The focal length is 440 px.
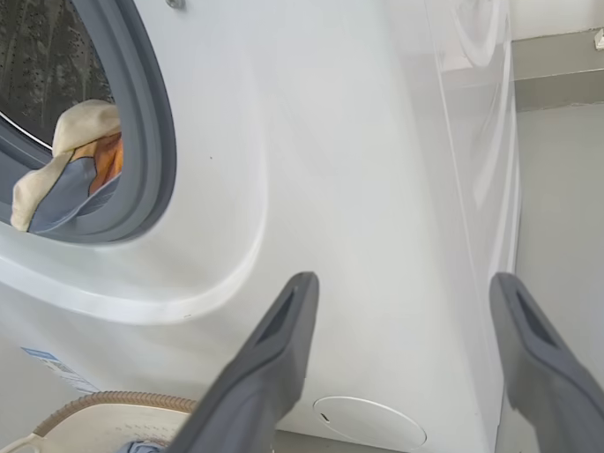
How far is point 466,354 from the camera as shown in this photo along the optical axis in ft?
0.820

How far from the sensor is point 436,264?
20.6 cm

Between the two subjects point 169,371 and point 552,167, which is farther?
point 552,167

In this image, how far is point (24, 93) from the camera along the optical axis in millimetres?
487

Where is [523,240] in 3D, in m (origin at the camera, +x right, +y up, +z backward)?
(0.298, -0.020, -0.542)

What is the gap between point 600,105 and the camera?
0.689m

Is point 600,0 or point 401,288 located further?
point 600,0

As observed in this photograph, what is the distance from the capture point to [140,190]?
29.2cm

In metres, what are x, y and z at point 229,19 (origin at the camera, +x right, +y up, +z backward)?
(-0.028, 0.081, -0.174)

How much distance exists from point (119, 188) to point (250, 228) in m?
0.098

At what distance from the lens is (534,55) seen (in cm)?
75.6

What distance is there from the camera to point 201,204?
27.9 cm

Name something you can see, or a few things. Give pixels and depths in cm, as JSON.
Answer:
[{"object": "round cover", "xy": [369, 419], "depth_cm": 35.9}]

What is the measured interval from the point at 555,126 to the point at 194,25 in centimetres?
70.3

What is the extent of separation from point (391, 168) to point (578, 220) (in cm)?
48.8

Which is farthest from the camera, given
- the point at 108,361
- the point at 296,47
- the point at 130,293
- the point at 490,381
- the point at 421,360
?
the point at 108,361

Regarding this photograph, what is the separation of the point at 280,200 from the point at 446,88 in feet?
0.322

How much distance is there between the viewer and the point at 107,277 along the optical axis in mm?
395
